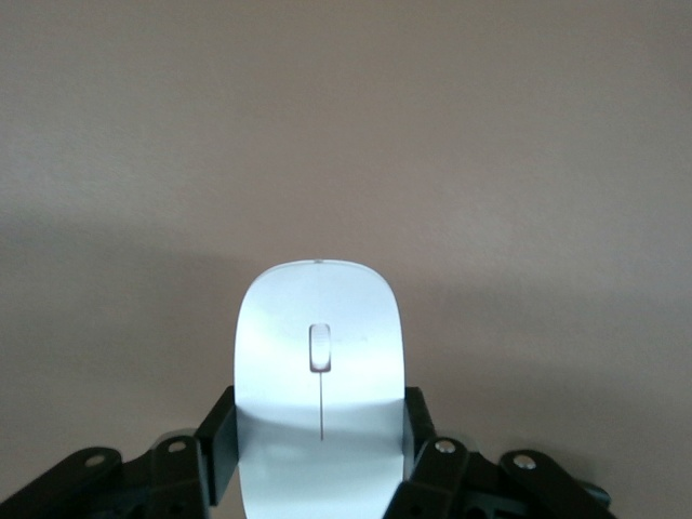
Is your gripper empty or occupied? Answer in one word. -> Occupied
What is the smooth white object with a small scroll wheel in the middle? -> A computer mouse
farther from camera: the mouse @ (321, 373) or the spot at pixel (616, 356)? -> the spot at pixel (616, 356)
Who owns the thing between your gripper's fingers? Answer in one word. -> Unknown
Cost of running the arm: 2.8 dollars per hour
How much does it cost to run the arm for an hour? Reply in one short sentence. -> Running the arm costs 2.8 dollars per hour.
